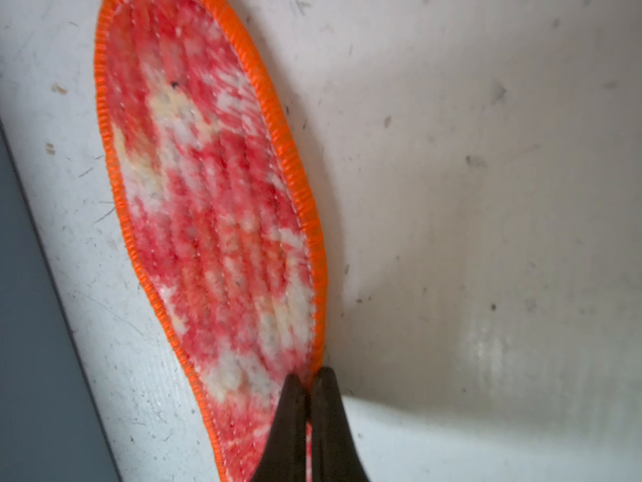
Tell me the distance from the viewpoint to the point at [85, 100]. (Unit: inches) 3.7
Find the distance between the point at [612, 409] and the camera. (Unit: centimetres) 8.2
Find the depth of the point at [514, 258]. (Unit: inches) 3.1
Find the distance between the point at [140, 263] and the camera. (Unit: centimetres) 10.0
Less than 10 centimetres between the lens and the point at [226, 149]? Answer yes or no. Yes
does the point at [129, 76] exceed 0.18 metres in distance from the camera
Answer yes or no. No
